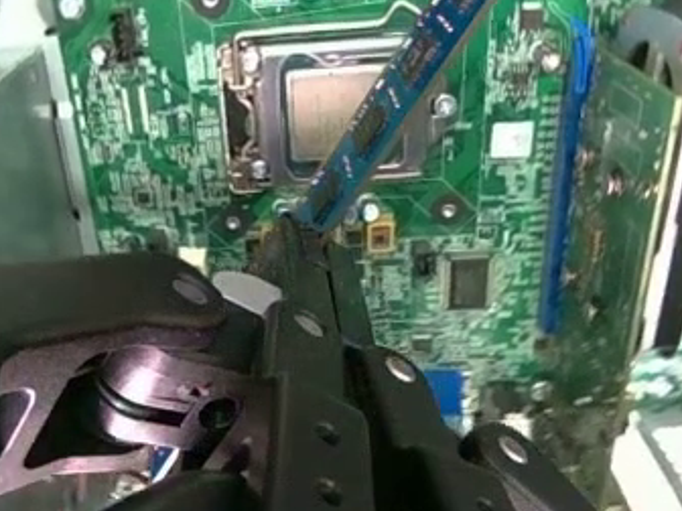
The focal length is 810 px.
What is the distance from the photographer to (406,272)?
29.7 cm

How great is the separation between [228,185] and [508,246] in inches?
3.97

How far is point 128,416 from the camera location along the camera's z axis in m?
0.109

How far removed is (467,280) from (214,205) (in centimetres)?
9.5

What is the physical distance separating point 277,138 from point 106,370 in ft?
0.542

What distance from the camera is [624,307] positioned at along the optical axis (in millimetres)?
233

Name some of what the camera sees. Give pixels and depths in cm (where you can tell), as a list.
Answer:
- processor socket (337, 108)
- ram (419, 63): 18.4 cm

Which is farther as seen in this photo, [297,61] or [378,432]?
[297,61]

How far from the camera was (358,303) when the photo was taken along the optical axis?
15.1cm

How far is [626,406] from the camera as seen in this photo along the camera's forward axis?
9.50 inches

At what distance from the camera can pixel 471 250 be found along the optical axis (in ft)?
0.963

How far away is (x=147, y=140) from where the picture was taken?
269 millimetres

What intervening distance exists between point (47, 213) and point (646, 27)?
18.5 cm

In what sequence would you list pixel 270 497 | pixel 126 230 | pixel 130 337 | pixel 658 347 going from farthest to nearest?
pixel 126 230, pixel 658 347, pixel 130 337, pixel 270 497

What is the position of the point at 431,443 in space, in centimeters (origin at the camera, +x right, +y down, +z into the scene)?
(1.3, 2.7, 11.6)

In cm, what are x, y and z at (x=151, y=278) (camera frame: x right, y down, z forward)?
(-2.8, 0.3, 11.5)

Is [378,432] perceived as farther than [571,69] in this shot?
No

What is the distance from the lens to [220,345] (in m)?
0.122
